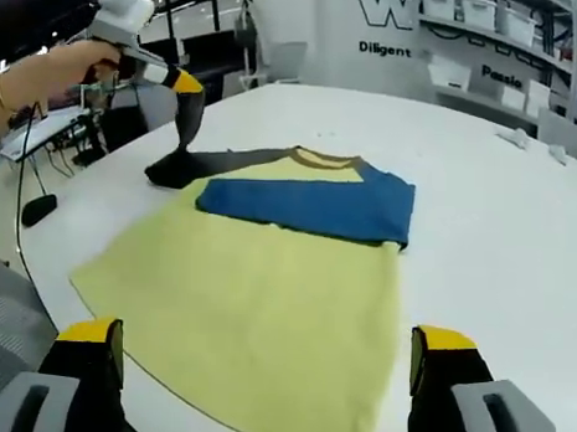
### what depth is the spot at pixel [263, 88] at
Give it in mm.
I'd estimate 1073 mm.

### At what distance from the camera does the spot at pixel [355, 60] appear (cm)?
Looks like 224.2 cm.

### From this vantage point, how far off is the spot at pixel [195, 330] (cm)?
Maybe 21.3 cm.

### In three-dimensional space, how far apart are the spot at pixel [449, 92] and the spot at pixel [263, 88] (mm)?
I get 1516 mm.

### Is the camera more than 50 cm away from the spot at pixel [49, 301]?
No.

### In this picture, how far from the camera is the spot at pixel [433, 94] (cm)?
Roughly 188.4 cm from the viewpoint.

